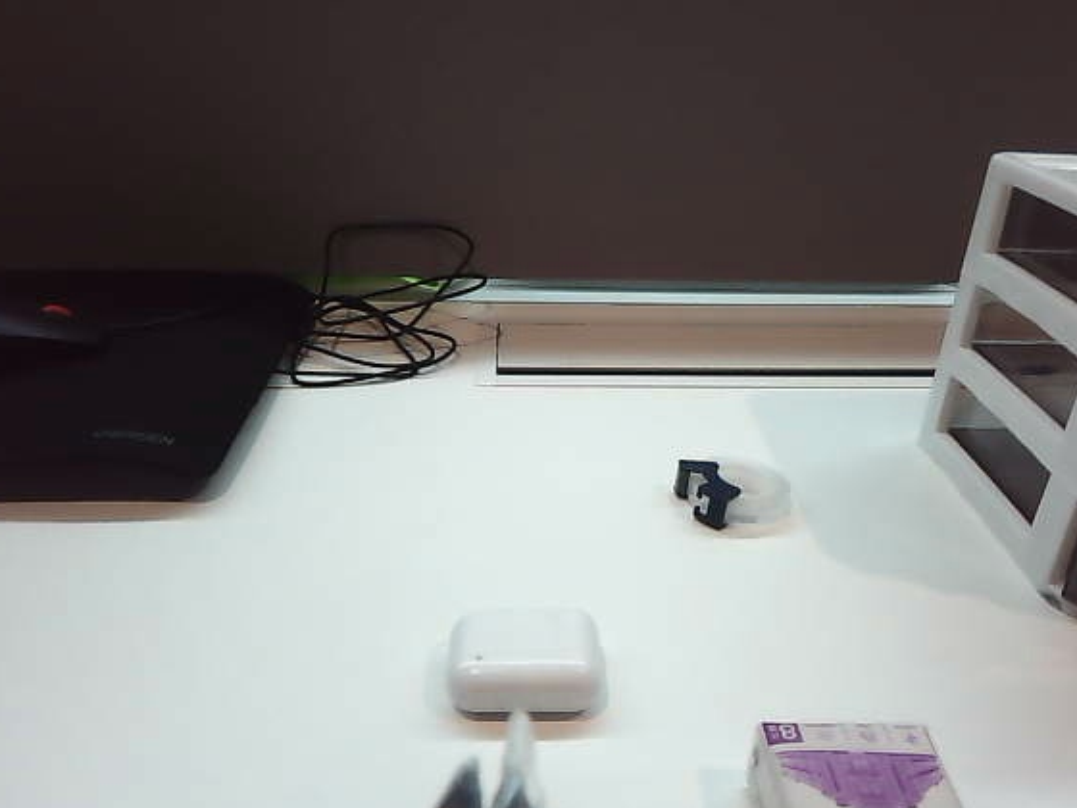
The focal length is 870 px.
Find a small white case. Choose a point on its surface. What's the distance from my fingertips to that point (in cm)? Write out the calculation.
Where the fingertips would meet: at (490, 798), depth ≈ 9.5 cm
Small white case: at (514, 658), depth ≈ 30.8 cm
Forward = object depth − fingertip depth = 30.8 − 9.5 = 21.3 cm
Right of the fingertips ≈ -1.2 cm
Down from the fingertips ≈ 3.6 cm
Straight-line distance = √(forward² + right² + down²) = √(21.3² + (-1.2)² + 3.6²) = 21.6 cm
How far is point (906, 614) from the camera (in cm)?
36.9
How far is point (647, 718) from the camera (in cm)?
31.2
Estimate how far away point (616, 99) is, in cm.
61.7
